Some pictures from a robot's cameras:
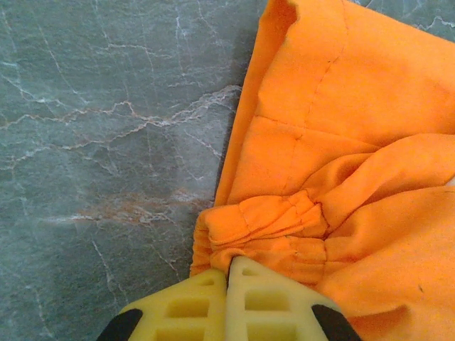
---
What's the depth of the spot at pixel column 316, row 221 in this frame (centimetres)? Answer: 9.7
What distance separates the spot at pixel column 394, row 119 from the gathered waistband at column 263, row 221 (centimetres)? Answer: 6.4
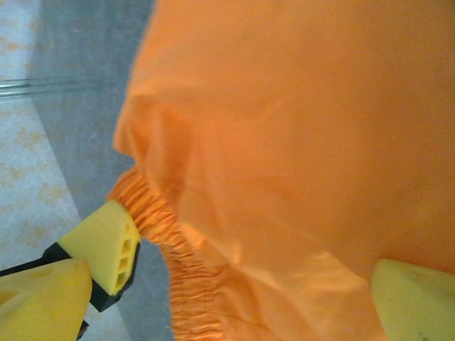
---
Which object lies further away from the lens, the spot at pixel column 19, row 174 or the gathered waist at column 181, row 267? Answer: spot at pixel column 19, row 174
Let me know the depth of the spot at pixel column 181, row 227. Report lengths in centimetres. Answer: 18.0
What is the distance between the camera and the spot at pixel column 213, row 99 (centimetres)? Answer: 14.4
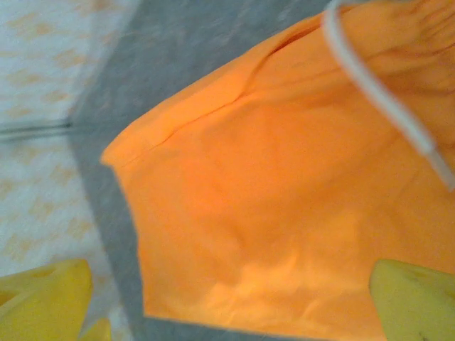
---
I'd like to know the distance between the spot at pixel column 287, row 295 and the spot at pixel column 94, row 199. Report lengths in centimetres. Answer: 56.8
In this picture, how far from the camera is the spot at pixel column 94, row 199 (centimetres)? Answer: 65.4
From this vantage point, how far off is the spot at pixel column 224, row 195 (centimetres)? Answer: 27.1
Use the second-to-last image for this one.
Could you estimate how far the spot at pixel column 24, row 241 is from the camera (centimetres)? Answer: 59.8
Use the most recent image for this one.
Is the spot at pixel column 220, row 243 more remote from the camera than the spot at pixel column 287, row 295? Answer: yes
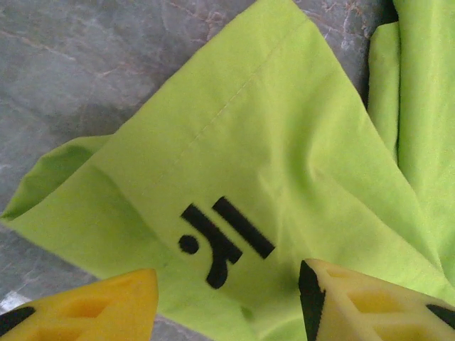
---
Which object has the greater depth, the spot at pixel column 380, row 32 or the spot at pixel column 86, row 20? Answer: spot at pixel column 380, row 32
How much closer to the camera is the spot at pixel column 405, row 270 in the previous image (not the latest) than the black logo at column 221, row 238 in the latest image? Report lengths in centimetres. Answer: 2.3
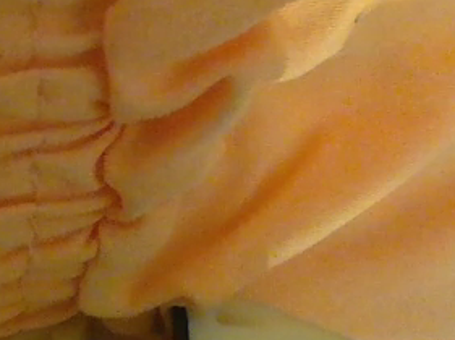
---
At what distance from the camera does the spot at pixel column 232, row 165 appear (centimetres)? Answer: 8.0
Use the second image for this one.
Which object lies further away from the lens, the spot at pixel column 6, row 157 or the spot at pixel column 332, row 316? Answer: spot at pixel column 6, row 157
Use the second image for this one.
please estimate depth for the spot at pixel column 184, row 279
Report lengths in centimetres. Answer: 20.4
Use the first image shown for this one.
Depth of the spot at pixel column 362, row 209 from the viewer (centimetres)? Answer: 9.4
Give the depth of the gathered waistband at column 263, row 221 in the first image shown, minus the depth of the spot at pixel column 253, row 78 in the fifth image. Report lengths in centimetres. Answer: 2.6
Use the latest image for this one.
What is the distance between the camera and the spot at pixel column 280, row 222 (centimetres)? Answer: 8.5
